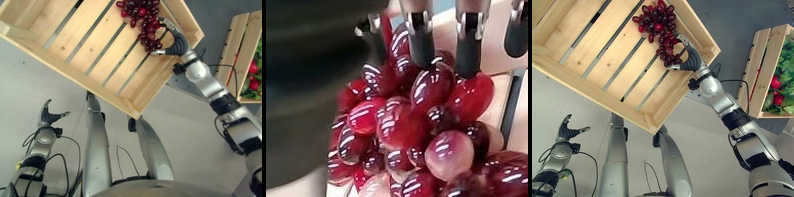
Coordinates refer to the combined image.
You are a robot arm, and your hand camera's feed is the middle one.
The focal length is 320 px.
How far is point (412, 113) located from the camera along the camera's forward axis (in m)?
0.175

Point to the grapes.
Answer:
[523,192]

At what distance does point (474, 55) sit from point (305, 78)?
0.121m

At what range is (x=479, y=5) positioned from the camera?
5.49 inches

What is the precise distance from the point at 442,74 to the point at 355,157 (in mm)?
86

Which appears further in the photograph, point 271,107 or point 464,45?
point 464,45

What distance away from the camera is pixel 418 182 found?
0.170 metres

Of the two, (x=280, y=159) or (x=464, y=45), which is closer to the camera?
(x=280, y=159)

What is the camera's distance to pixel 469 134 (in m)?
0.166

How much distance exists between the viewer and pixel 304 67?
0.056m

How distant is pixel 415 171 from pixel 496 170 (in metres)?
0.052

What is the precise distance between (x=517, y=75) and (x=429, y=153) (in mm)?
104

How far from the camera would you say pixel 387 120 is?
0.175m

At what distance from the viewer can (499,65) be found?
0.737 ft

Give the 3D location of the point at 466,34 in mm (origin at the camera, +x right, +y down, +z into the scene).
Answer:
(33, -30, 154)

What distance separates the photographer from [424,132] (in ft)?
0.567

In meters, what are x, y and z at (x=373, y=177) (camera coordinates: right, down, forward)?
(-0.017, 0.055, 0.220)
